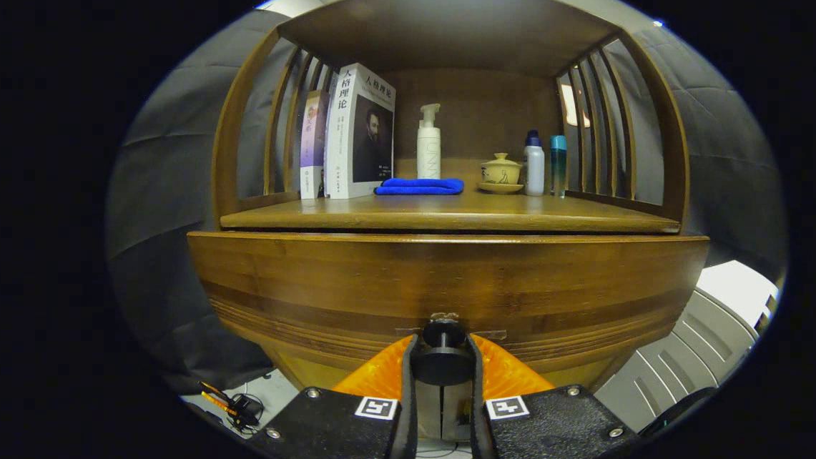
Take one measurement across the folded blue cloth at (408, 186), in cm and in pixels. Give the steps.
True size ≈ 13.9 cm
Edge pixels: (377, 186), (463, 186)
Size in the image = 463 - 377 = 86 px
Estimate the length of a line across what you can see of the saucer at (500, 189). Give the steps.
True size ≈ 7.3 cm
Edge pixels: (478, 187), (520, 189)
Size in the image = √((520 - 478)² + (189 - 187)²) = 42 px
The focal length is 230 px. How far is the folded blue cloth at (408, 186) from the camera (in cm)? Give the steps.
Distance = focal length × true size / size in the image = 230 × 13.9 / 86 = 37.2 cm
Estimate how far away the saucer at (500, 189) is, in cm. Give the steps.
Distance = focal length × true size / size in the image = 230 × 7.3 / 42 = 40.0 cm
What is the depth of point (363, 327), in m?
0.16
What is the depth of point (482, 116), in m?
0.45
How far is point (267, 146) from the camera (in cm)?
24.6
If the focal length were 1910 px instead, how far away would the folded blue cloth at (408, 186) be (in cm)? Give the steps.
Distance = focal length × true size / size in the image = 1910 × 13.9 / 86 = 308.7 cm
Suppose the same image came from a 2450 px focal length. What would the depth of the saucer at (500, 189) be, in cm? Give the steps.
Distance = focal length × true size / size in the image = 2450 × 7.3 / 42 = 425.8 cm
